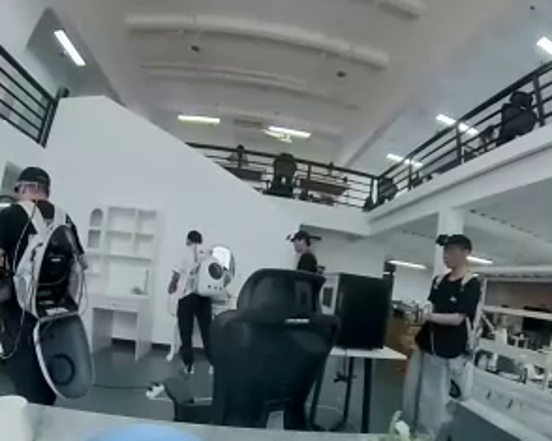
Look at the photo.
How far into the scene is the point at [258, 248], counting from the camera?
393.6cm
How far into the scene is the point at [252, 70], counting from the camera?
623.9cm
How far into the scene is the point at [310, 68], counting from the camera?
607.7cm
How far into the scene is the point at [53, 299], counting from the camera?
122.4cm
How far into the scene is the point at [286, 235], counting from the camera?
406.0cm
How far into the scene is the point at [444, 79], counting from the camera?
460.4cm
